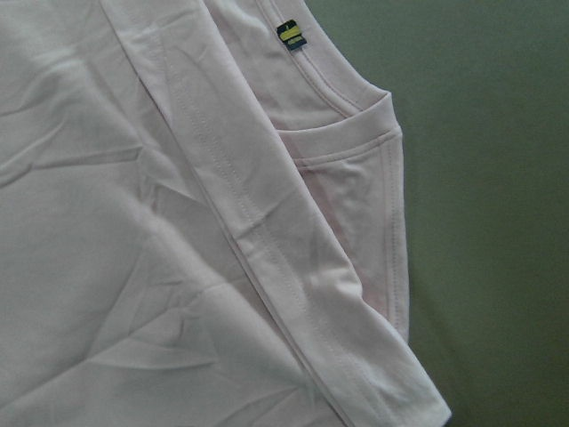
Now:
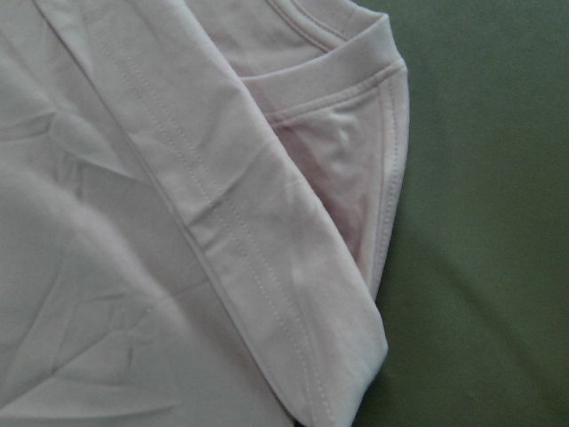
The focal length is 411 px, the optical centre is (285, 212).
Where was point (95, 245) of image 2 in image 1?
[164, 246]
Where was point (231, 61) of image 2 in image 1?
[272, 118]
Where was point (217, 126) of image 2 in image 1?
[259, 167]
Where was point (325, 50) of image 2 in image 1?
[343, 115]
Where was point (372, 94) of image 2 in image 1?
[375, 152]
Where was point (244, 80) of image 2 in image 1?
[280, 133]
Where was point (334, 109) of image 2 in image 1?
[347, 161]
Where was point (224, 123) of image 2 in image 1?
[264, 165]
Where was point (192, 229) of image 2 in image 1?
[238, 241]
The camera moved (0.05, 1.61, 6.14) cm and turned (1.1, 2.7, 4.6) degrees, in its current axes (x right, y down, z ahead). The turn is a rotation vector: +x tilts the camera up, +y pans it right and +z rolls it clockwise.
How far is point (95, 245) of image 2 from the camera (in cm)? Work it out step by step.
Match in image 1: (164, 246)
Lens distortion: small
Without the rotation = (164, 246) rotated by (-1.1, -2.7, -4.6) degrees = (146, 265)
Parallax in x = 146 - 95 = 51 px
Pixels from centre = 146 - 285 = -139 px
Depth = (focal length * move right - pixels from centre * move ahead) / parallax = (411 * 0.05 - (-139) * 6.14) / 51 = (20.55 - (-853.46)) / 51 = 874.01 / 51 = 17.1 cm
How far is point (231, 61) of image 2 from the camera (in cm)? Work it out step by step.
Match in image 1: (272, 118)
Lens distortion: small
Without the rotation = (272, 118) rotated by (-1.1, -2.7, -4.6) degrees = (246, 128)
Parallax in y = 128 - 61 = 67 px
Pixels from centre = 128 - 212 = -84 px
Depth = (focal length * move down - pixels from centre * move ahead) / parallax = (411 * 1.61 - (-84) * 6.14) / 67 = (661.71 - (-515.76)) / 67 = 1177.47 / 67 = 17.6 cm
